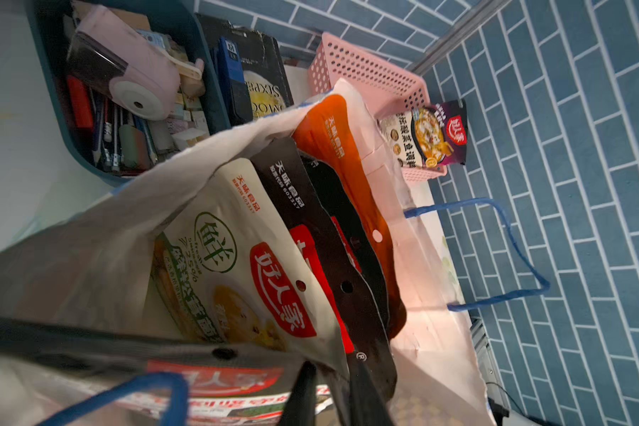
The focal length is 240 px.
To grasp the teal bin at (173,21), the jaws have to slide left.
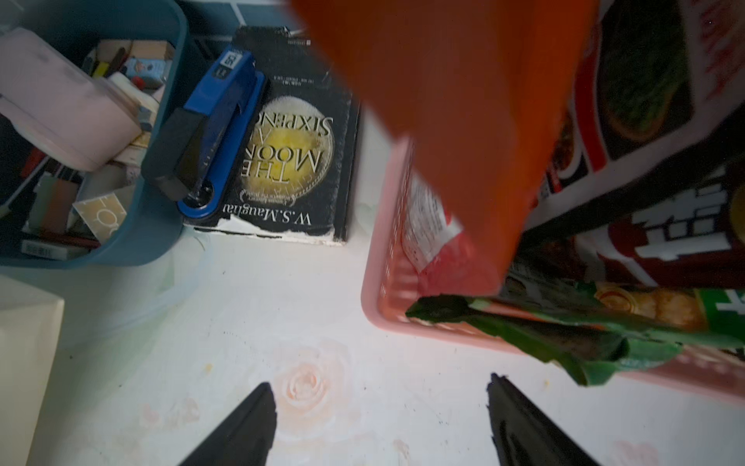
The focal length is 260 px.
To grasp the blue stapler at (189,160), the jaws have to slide left.
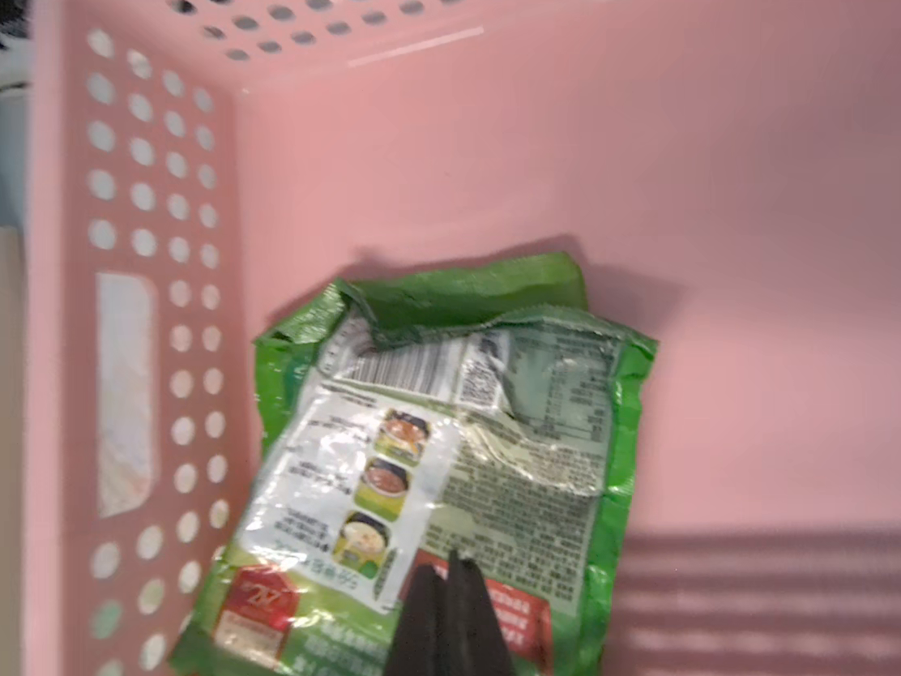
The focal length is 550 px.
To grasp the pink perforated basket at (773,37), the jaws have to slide right.
